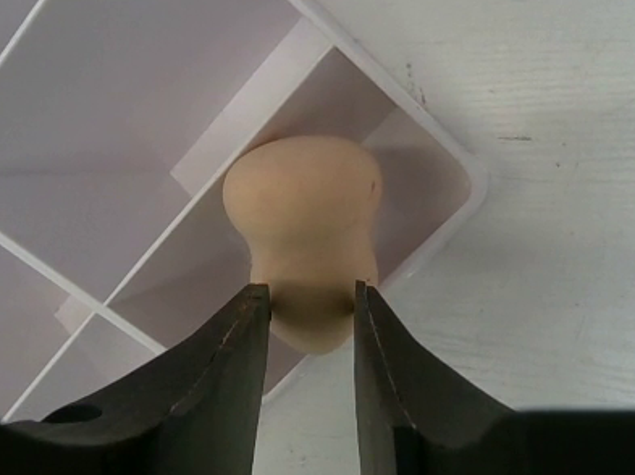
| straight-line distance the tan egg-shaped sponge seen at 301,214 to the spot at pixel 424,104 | 10.5 cm |
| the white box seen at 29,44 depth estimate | 14.9 cm |
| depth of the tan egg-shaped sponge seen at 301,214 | 14.2 cm |
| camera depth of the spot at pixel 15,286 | 24.2 cm |
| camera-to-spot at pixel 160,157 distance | 24.4 cm |
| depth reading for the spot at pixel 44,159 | 18.9 cm |
